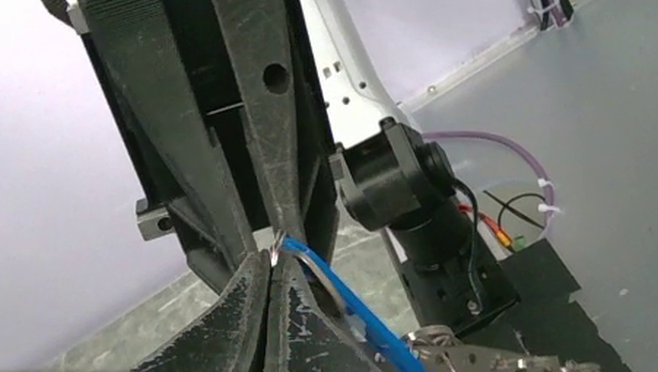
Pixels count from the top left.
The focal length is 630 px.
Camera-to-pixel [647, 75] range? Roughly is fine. Around 24 inches
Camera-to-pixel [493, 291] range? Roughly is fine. Around 21 inches
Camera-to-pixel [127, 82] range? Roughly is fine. Around 7 inches
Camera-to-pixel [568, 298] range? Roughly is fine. Around 19 inches
